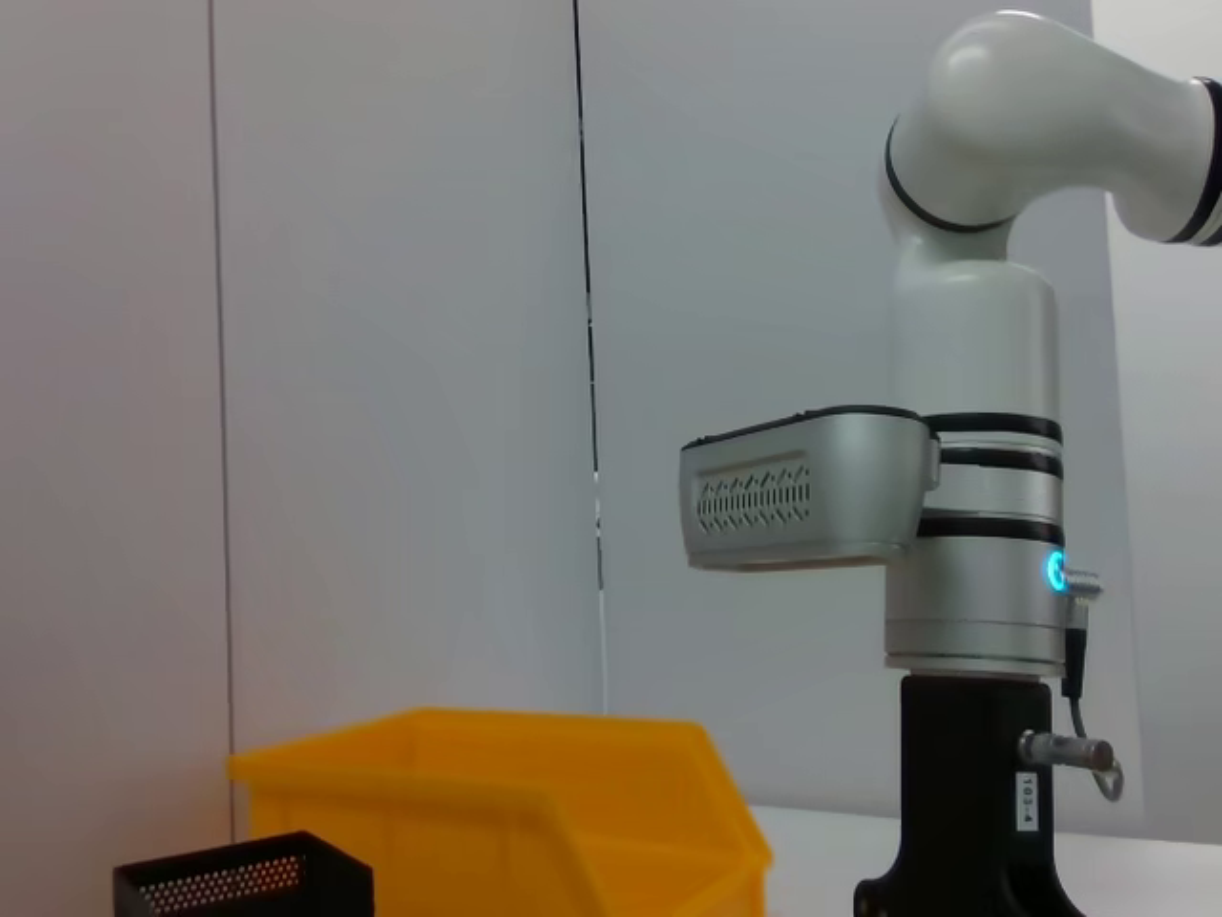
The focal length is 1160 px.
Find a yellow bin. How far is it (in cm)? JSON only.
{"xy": [478, 812], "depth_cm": 47.0}
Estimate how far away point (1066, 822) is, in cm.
78.4
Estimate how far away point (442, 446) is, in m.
0.781
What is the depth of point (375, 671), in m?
0.703
